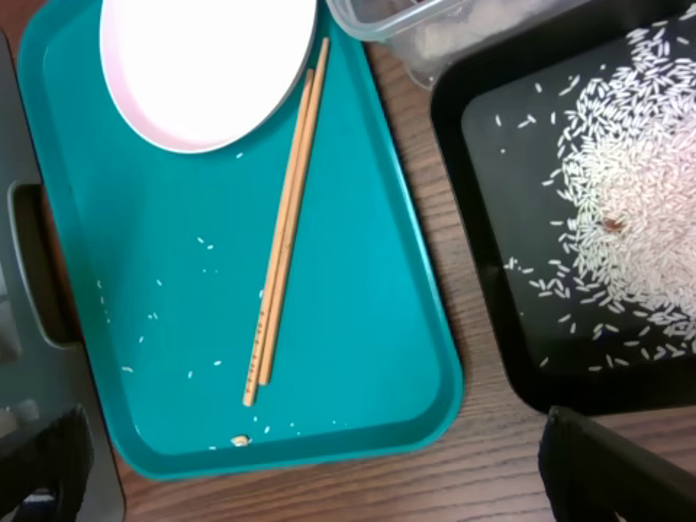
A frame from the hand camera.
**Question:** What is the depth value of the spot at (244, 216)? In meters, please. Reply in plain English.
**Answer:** The z-distance from the camera to the spot at (244, 216) is 0.338 meters.

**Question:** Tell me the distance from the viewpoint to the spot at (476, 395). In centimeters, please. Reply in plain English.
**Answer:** From the lens, the spot at (476, 395) is about 29.1 centimeters away.

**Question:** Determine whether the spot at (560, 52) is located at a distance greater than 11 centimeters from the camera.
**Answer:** yep

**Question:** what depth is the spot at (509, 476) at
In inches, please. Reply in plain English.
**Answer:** In this image, the depth of the spot at (509, 476) is roughly 11.3 inches.

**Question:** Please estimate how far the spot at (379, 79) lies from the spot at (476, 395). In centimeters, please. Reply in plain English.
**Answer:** Taking depth into account, the spot at (379, 79) and the spot at (476, 395) are 20.5 centimeters apart.

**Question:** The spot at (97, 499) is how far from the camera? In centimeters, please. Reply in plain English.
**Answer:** Seen from the camera, the spot at (97, 499) lies at a depth of 39.0 centimeters.

